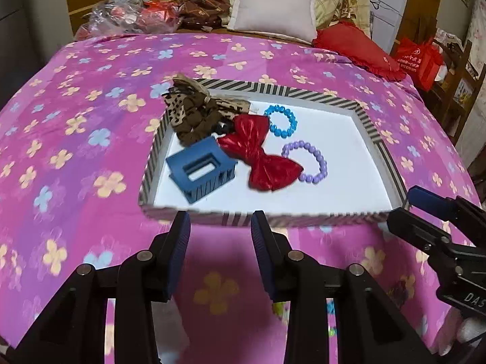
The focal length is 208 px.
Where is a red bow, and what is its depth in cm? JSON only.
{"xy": [257, 152], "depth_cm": 24.3}
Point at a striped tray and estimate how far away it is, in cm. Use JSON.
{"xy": [292, 93], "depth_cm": 32.6}
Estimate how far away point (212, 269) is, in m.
0.18
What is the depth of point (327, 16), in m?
0.75
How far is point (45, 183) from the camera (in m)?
0.22
